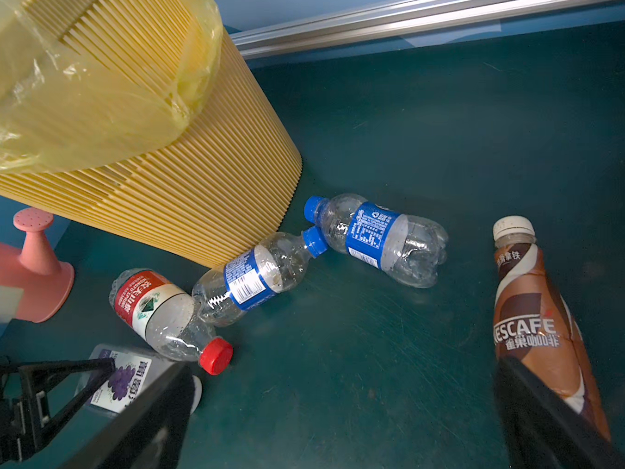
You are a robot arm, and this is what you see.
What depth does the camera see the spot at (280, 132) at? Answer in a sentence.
Relative to the camera, the spot at (280, 132) sits at a depth of 386 millimeters.

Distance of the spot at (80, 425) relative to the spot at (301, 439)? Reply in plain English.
Straight-line distance, the spot at (301, 439) to the spot at (80, 425): 313 millimeters.

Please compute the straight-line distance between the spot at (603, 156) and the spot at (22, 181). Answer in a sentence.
A straight line from the spot at (603, 156) to the spot at (22, 181) would be 482 millimeters long.

